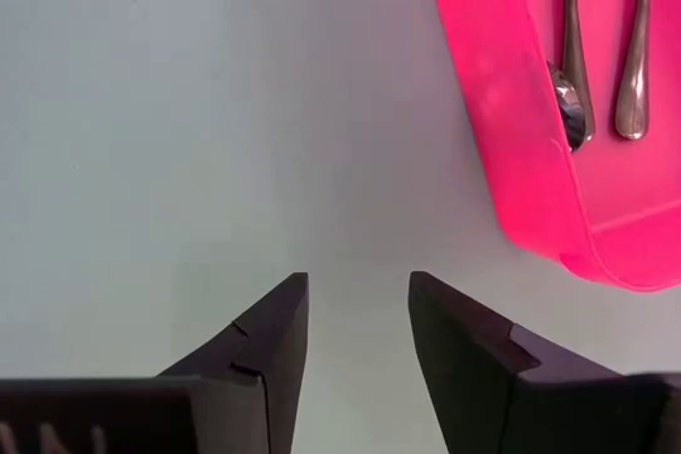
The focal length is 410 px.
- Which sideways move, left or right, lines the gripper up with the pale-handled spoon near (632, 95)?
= right
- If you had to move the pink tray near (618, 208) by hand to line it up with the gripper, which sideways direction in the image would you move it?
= left
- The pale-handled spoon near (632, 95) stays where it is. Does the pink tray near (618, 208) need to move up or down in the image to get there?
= up
